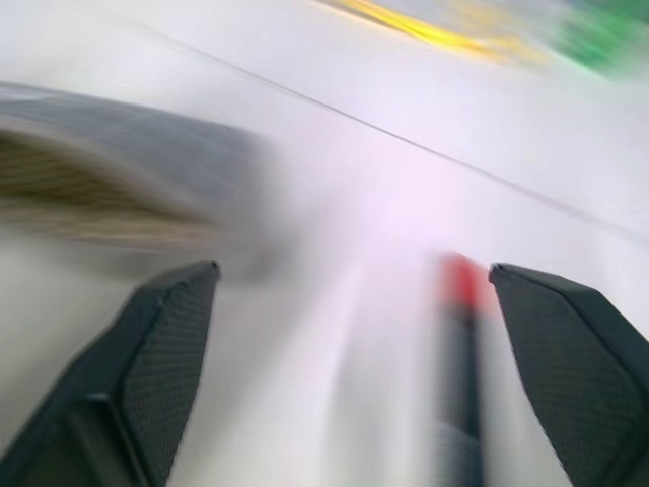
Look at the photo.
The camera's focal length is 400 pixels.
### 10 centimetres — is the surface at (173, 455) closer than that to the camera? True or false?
True

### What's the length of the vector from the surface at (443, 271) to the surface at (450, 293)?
1.5 centimetres

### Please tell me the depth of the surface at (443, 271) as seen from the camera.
22.8 centimetres

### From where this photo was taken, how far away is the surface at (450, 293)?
21.8 centimetres

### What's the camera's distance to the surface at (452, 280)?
22.4 centimetres

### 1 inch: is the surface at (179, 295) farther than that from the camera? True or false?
True

